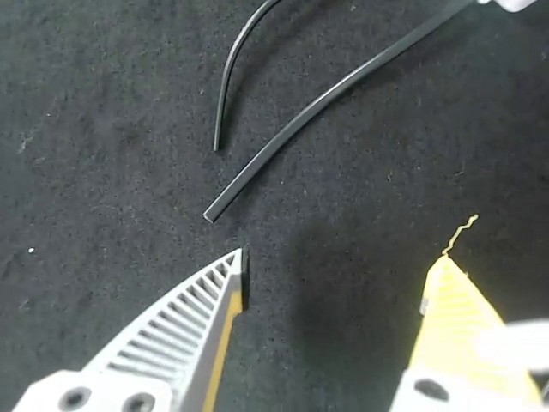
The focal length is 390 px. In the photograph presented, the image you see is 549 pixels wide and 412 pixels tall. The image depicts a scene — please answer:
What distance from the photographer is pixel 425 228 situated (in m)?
0.143

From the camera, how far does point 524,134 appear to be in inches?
5.55

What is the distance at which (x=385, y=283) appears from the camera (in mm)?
142

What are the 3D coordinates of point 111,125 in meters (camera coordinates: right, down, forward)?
(-0.072, -0.036, 0.183)

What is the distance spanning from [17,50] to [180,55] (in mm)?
95

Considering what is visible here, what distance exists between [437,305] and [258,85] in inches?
4.45

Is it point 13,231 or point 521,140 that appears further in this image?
point 13,231

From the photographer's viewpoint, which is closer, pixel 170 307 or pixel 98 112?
pixel 170 307

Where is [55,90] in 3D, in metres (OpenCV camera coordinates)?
(-0.105, -0.055, 0.195)

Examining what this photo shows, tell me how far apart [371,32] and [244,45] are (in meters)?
0.055

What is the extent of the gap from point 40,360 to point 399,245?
157 mm

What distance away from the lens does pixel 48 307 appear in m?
0.172

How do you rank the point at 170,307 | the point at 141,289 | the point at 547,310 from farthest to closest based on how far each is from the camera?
1. the point at 141,289
2. the point at 547,310
3. the point at 170,307

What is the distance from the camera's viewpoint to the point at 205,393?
3.47 inches

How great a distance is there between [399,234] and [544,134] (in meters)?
0.062

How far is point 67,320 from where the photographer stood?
0.169 metres

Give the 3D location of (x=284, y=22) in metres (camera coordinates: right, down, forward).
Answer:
(0.008, -0.079, 0.172)

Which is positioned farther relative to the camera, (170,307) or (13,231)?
(13,231)

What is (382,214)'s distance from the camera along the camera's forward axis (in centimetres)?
14.7

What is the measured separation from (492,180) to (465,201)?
12 millimetres

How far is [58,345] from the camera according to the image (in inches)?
6.60

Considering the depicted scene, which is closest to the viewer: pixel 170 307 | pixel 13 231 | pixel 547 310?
pixel 170 307

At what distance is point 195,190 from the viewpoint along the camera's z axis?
0.167 metres
